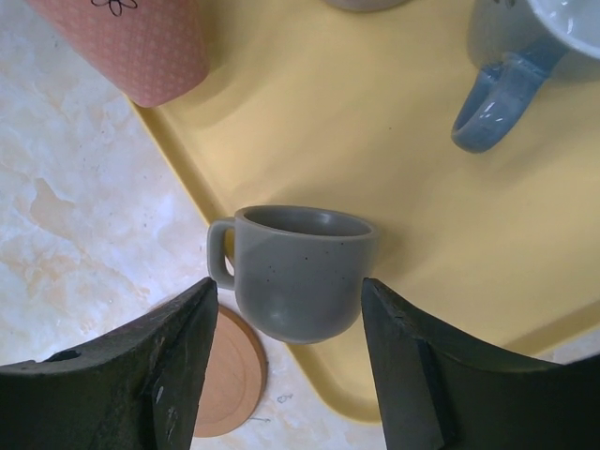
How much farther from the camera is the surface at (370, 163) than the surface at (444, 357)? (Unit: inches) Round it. 5 inches
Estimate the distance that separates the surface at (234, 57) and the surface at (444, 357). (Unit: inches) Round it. 7 inches
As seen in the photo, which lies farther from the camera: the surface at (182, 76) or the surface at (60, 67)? the surface at (60, 67)
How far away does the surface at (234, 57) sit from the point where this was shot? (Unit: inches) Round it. 8 inches
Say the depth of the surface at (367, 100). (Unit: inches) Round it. 8 inches
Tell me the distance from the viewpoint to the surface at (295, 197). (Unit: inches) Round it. 8 inches
